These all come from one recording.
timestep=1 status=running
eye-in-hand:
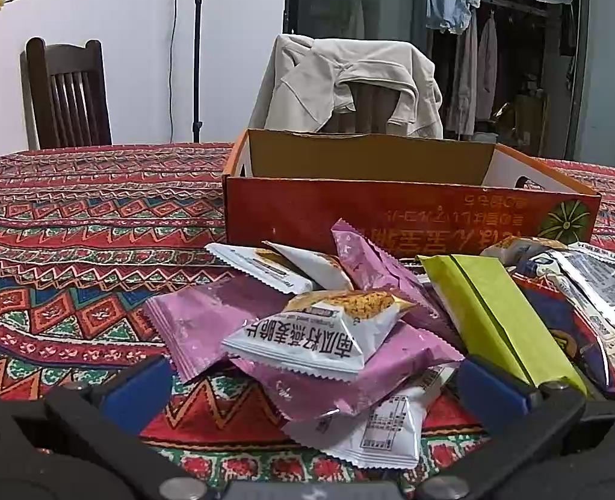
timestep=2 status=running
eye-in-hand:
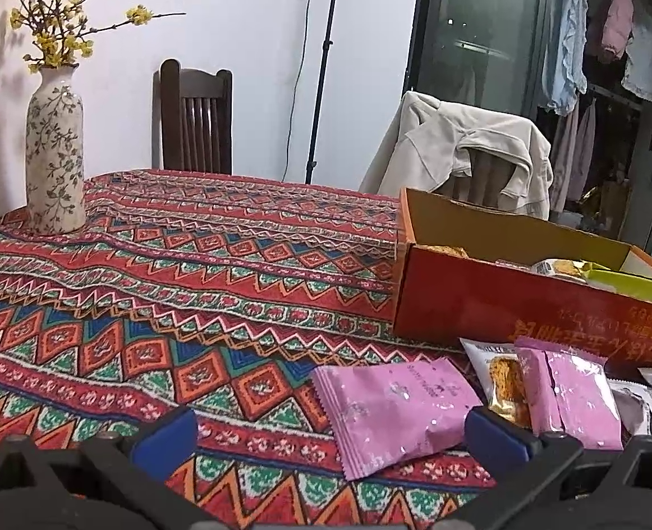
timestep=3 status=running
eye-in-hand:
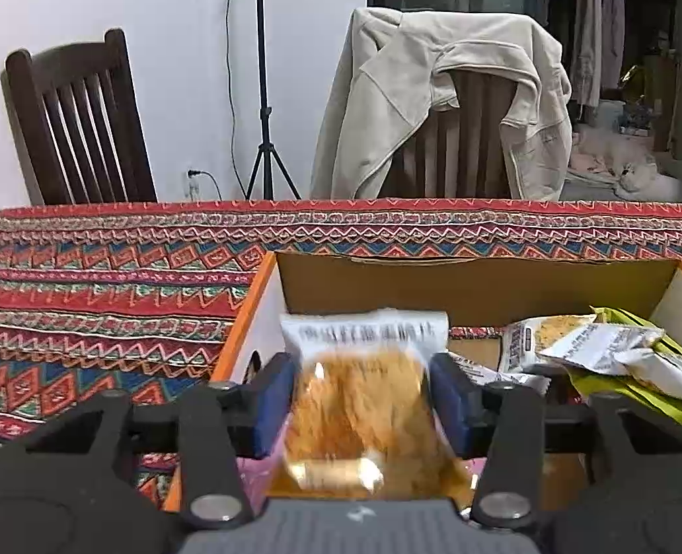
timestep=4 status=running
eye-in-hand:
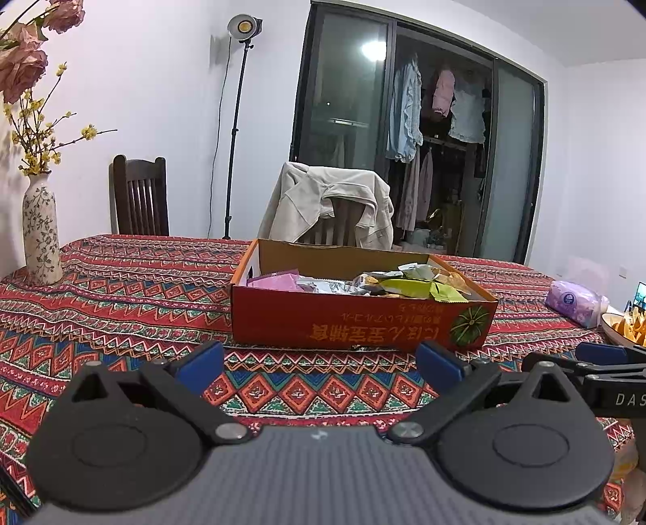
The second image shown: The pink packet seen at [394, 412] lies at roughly 20 centimetres from the camera.
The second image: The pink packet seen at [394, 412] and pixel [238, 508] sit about 9 centimetres from each other.
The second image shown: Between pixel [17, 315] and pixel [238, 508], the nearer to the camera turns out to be pixel [238, 508].
